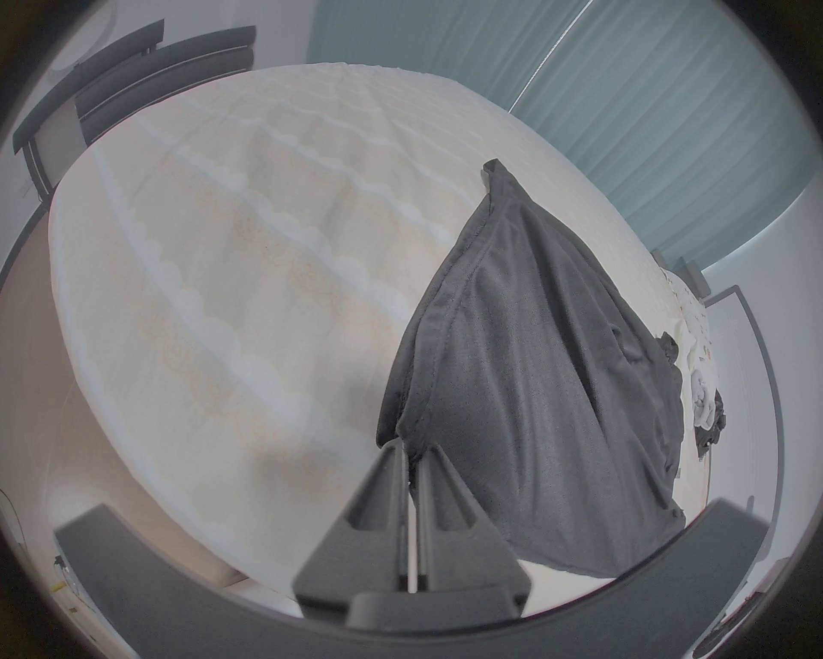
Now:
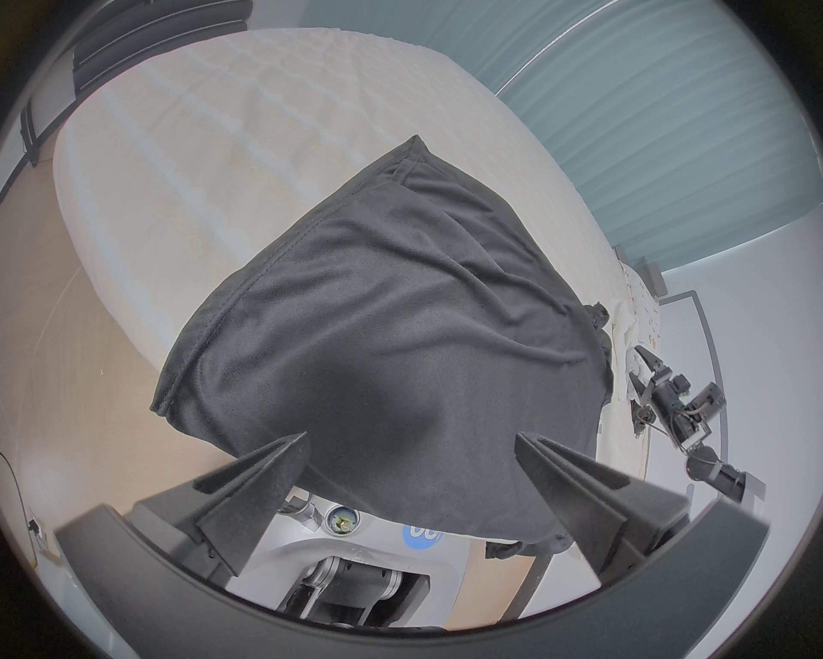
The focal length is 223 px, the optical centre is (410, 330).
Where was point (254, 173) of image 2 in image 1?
[270, 254]
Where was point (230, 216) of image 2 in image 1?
[243, 334]
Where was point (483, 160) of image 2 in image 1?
[533, 191]
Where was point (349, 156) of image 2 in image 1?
[399, 212]
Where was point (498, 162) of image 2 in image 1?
[546, 190]
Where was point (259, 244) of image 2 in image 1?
[295, 382]
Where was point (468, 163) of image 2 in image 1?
hidden
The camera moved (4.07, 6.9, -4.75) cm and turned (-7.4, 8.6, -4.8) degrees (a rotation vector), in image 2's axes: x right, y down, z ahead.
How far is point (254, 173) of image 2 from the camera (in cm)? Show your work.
In image 1: (270, 254)
Lens distortion: too large to triangulate
Depth by eye ≈ 14.0 cm
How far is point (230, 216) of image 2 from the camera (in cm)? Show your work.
In image 1: (243, 334)
Lens distortion: too large to triangulate
Depth by eye ≈ 12.7 cm
